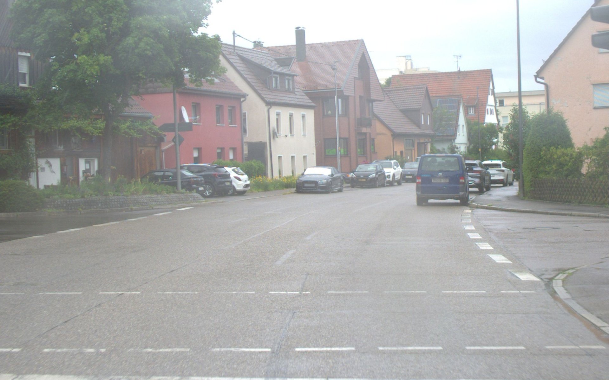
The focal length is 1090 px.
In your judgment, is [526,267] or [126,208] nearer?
[526,267]

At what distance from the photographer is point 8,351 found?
9.05 meters

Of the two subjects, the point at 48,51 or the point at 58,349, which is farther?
the point at 48,51

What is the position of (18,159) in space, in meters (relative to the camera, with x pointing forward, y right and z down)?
(40.89, -10.68, -0.99)

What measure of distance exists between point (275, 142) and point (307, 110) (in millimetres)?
6065

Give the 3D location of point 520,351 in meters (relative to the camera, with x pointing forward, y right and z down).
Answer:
(9.20, 1.84, 1.39)

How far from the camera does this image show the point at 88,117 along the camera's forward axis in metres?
46.4

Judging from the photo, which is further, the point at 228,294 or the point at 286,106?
the point at 286,106

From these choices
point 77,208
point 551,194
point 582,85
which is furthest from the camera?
point 582,85

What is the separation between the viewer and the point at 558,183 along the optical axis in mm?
37717

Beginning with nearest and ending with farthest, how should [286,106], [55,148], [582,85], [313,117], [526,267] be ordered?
[526,267] → [55,148] → [582,85] → [286,106] → [313,117]

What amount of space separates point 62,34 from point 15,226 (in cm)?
719

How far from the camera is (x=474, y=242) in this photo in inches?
894

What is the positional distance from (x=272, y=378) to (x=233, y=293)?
5.38 m

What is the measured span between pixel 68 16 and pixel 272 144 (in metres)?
30.8

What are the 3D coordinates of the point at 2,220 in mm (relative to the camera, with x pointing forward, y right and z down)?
(34316, -9462, 1091)

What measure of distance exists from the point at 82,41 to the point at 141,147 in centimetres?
1489

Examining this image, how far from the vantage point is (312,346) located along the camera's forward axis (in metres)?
9.48

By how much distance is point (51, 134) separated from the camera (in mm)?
43947

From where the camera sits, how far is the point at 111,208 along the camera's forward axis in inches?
1430

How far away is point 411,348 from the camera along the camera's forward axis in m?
9.40

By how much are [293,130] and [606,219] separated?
40138 millimetres

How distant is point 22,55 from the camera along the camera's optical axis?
4232 cm
